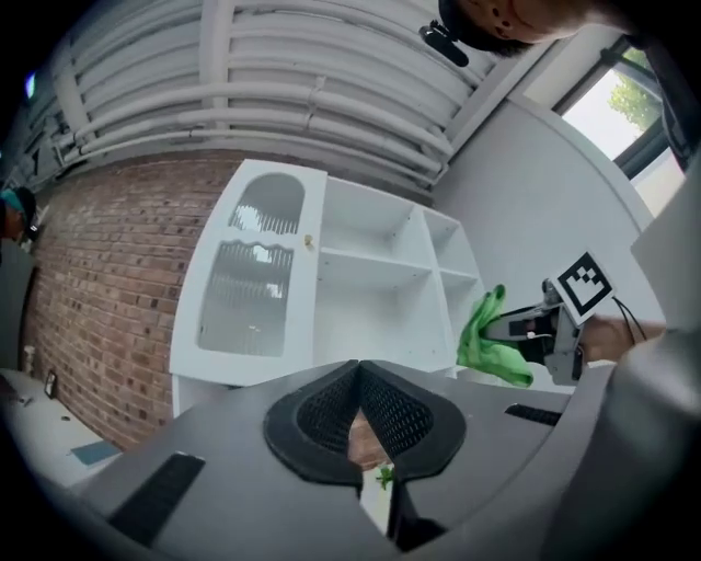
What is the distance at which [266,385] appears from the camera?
0.239 ft

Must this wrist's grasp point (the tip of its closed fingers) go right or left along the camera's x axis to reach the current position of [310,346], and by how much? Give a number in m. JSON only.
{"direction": "left", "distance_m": 0.095}

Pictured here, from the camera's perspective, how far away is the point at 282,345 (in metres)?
0.303

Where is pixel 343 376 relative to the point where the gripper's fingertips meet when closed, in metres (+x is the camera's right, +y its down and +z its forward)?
(-0.014, 0.003, -0.023)

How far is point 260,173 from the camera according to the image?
438mm

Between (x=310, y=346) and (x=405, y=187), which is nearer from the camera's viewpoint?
(x=310, y=346)

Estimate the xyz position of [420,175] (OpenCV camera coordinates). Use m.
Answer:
(0.533, -0.829, 1.143)

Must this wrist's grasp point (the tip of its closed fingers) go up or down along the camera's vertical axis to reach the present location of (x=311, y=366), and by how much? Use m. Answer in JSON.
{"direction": "down", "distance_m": 0.120}

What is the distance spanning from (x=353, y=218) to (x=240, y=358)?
0.688 meters

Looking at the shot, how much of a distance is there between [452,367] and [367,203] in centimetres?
68.7

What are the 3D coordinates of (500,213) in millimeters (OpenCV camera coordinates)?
(939, -426, 811)

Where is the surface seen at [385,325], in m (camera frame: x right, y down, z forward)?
(0.132, 0.193, 0.665)

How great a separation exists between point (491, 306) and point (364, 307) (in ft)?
1.639

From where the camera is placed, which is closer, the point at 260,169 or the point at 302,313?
the point at 302,313

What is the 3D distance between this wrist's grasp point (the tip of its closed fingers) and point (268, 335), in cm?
26.9

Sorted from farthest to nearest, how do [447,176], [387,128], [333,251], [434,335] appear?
[447,176] > [387,128] > [434,335] > [333,251]

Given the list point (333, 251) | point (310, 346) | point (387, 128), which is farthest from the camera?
point (387, 128)

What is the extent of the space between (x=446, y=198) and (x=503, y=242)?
2.161ft

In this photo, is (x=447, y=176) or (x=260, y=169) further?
(x=447, y=176)

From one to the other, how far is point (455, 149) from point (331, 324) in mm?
1596

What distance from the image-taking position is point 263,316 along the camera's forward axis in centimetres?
31.3

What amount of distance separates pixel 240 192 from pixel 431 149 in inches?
55.19

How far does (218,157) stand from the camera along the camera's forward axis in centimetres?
78.8

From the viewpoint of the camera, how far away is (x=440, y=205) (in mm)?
1305

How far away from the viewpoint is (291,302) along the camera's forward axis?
0.338 metres

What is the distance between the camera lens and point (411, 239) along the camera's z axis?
684 millimetres

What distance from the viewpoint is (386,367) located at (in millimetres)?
94
